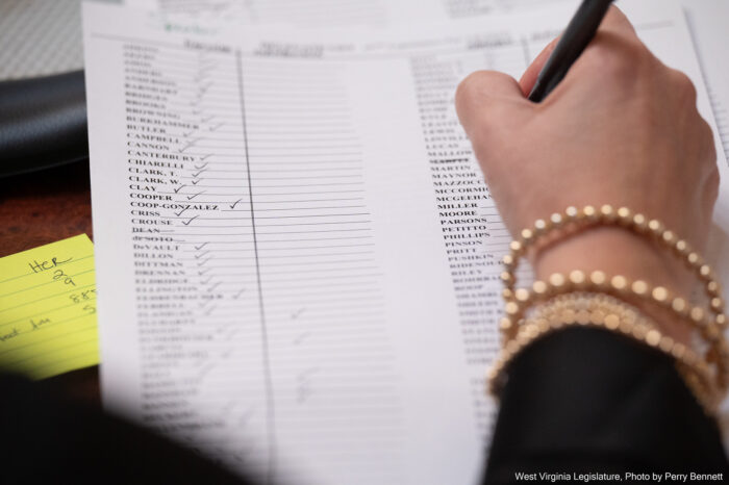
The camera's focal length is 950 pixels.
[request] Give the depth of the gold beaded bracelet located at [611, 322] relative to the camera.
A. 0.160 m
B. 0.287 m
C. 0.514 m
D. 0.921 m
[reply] B
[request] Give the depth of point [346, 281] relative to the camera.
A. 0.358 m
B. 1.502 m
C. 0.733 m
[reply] A
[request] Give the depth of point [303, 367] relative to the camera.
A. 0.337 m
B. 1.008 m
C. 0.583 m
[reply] A
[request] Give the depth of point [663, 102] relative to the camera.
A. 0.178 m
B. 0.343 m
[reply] B
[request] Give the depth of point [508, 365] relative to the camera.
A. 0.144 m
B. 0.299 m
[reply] B
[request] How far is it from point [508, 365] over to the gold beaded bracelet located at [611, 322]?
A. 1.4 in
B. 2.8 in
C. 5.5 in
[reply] A
